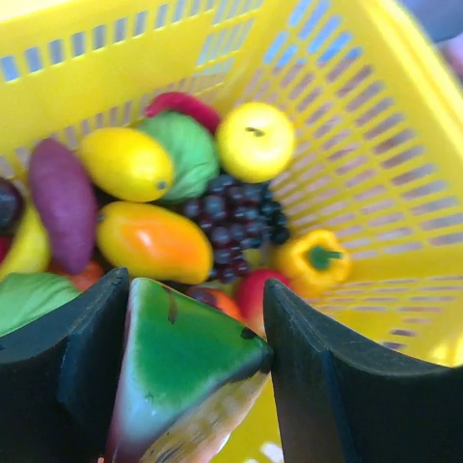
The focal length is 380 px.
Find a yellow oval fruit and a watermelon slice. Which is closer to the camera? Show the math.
Yellow oval fruit: pixel (126, 162), depth ≈ 30.5 cm
Watermelon slice: pixel (188, 362), depth ≈ 9.9 cm
Compare the depths: 9.9 < 30.5
Answer: watermelon slice
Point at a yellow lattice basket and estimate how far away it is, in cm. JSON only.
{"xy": [347, 145], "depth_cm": 35.4}
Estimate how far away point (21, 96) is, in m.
0.257
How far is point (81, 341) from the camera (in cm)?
8.7
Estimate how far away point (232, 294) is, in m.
0.419
